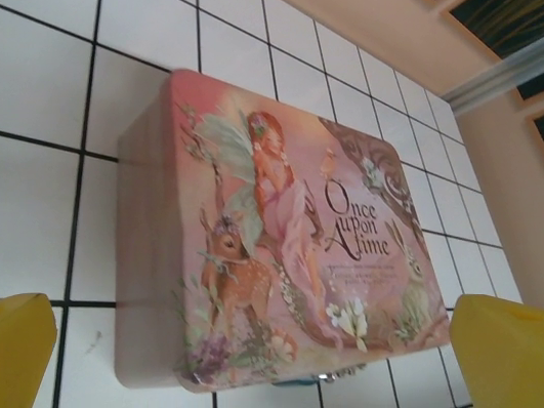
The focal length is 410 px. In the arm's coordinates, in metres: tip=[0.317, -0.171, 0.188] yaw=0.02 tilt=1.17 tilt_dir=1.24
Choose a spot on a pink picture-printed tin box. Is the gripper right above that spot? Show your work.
Pink picture-printed tin box: pixel (275, 264)
Going straight down, the gripper lands at: (37, 375)
Error right in the picture ≈ 0.090 m
Error up in the picture ≈ 0.056 m
Picture right, in the arm's axes = (cos(yaw), sin(yaw)) = (cos(0.02), sin(0.02)) = (1.000, 0.020)
Picture up, in the arm's axes = (-sin(yaw), cos(yaw)) = (-0.020, 1.000)
Move = error right × picture right + error up × picture up = 0.090 × (1.000, 0.020) + 0.056 × (-0.020, 1.000) = (0.089, 0.058) m
New position = tip + move = (0.317, -0.171) + (0.089, 0.058) = (0.406, -0.113) m
Distance to move = √(0.089² + 0.058²) = 0.106 m
Lined up (within 0.02 m)? 0.106 ≥ 0.02, so no
